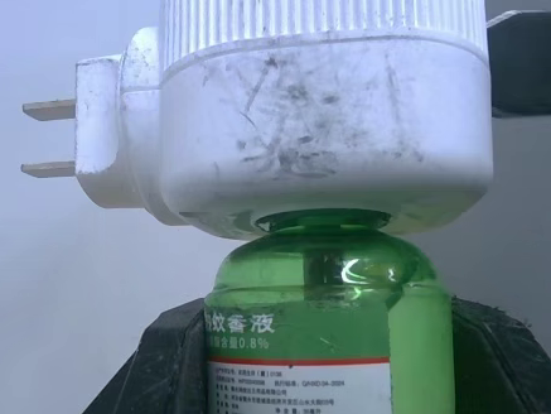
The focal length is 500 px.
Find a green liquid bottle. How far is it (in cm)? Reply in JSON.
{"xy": [322, 347], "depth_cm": 7.0}
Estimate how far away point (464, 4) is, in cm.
6.7
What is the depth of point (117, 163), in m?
0.08
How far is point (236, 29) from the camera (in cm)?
6.3
